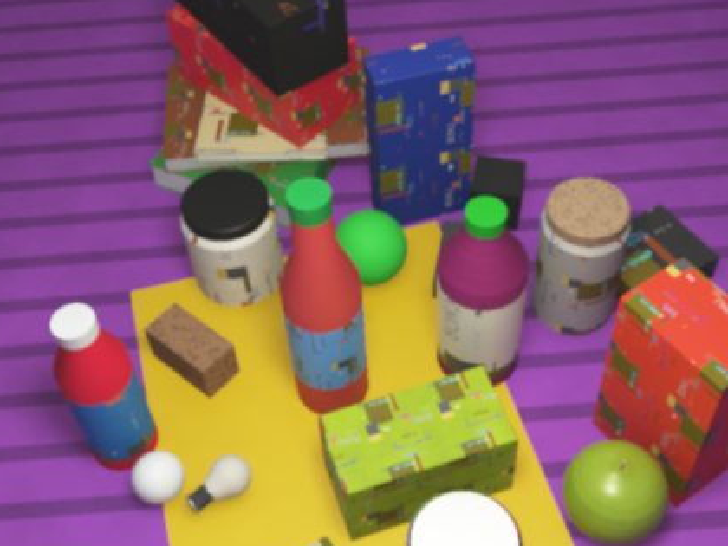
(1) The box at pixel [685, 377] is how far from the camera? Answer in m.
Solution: 0.688 m
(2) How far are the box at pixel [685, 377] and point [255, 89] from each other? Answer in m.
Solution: 0.472 m
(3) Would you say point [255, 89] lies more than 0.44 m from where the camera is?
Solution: yes
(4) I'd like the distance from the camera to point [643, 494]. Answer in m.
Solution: 0.725 m
